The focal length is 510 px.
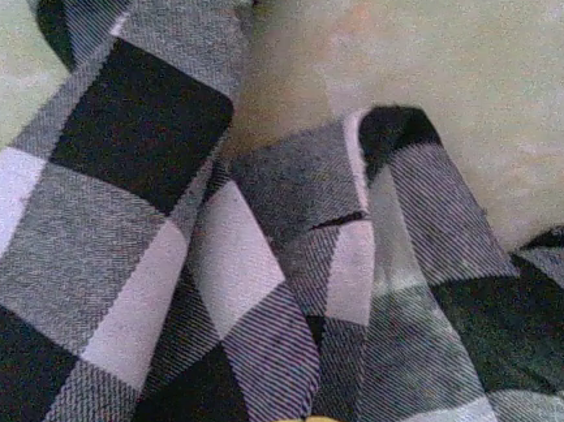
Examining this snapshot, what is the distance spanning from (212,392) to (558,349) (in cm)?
8.9

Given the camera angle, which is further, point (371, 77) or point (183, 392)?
point (371, 77)

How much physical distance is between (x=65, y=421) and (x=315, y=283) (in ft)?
0.218

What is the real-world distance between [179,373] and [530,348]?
9.1 centimetres

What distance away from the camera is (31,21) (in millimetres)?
191

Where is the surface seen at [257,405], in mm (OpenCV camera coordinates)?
(-6, 45, 115)

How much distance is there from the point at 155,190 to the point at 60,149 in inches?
0.97

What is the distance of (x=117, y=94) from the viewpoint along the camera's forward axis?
0.412 ft

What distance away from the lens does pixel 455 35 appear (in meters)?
0.155

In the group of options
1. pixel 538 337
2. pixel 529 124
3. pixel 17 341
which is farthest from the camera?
pixel 529 124

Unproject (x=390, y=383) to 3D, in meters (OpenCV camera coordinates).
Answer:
(0.031, 0.049, 0.141)

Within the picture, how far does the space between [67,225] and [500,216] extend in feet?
0.393

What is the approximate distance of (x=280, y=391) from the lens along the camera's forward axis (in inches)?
4.52

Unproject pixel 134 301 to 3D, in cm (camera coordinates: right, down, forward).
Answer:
(-3.3, 2.0, 11.4)

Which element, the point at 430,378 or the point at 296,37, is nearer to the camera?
the point at 430,378

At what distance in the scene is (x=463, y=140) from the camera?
154 mm

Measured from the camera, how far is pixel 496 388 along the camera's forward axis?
0.437 feet

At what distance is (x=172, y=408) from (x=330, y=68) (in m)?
0.111

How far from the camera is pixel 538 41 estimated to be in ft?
0.488

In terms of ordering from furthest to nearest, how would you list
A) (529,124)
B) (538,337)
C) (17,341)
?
(529,124) > (538,337) > (17,341)

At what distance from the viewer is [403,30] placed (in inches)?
6.23

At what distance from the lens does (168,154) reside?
0.124m
